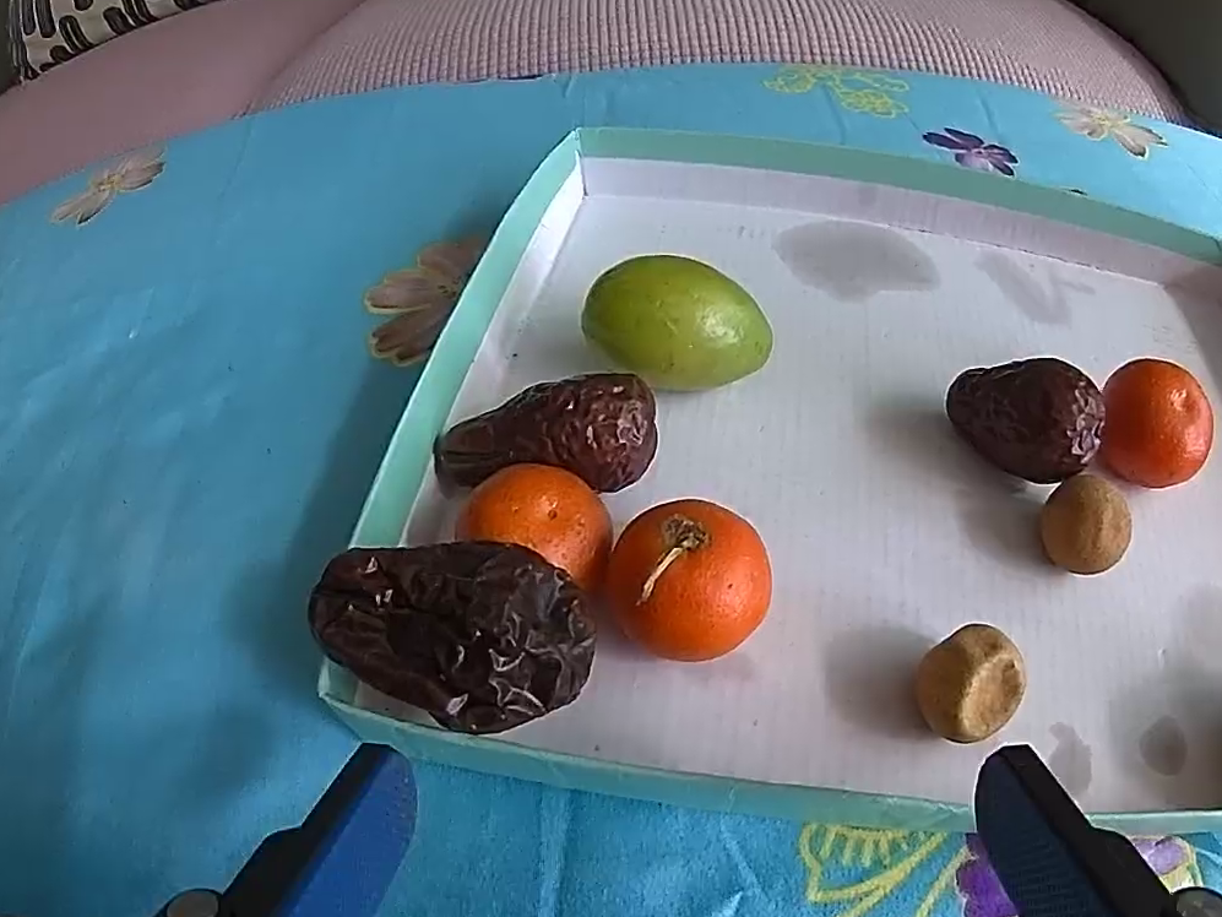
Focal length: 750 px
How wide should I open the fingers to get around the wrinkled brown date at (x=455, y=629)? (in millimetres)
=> 35 millimetres.
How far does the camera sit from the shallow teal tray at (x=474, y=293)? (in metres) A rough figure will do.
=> 0.21 metres.
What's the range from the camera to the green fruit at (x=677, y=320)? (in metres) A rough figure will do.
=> 0.19 metres.
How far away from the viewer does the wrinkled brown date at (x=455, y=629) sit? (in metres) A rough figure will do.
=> 0.13 metres.
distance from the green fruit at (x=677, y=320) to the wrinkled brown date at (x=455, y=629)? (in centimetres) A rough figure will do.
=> 11 centimetres.
